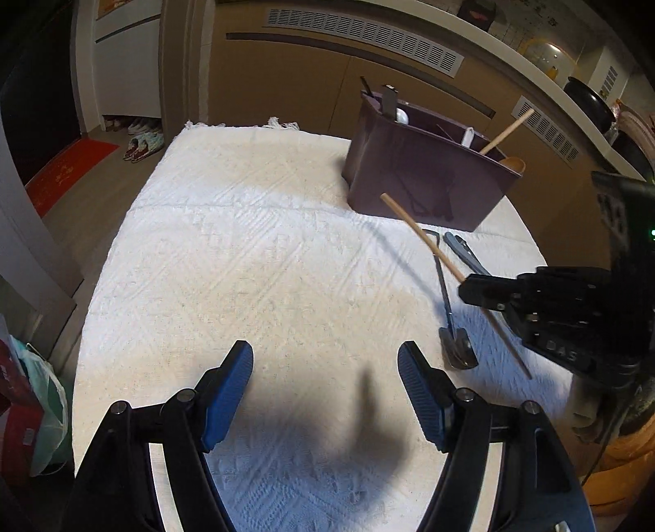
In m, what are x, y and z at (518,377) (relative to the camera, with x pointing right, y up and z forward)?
(0.194, -0.100, 0.185)

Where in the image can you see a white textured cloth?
(254, 253)

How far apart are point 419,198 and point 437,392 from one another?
7.97 inches

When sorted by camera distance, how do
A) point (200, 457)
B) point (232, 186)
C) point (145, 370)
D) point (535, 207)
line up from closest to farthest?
1. point (200, 457)
2. point (145, 370)
3. point (232, 186)
4. point (535, 207)

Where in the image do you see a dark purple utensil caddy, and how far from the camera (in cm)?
(426, 176), 20.6 cm

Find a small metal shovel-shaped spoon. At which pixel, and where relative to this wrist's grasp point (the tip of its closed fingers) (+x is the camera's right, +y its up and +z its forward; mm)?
(448, 311), offset (110, 5, 75)

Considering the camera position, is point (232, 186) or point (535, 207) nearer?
point (232, 186)

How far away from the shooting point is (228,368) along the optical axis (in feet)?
0.298

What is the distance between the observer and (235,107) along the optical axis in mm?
729

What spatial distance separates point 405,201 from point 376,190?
0.113ft

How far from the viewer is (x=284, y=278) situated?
7.38 inches

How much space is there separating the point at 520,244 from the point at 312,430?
0.393 metres

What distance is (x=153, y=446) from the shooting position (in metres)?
0.101

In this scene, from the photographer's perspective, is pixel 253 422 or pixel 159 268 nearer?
pixel 253 422

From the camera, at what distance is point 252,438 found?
123 millimetres

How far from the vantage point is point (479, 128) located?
0.538 meters

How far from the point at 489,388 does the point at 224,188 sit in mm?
313

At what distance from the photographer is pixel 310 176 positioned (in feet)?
0.859

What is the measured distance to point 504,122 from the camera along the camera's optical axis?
0.486 metres

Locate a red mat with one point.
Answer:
[69, 167]

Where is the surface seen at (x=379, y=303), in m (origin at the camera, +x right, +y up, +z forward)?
(0.042, -0.020, 0.195)
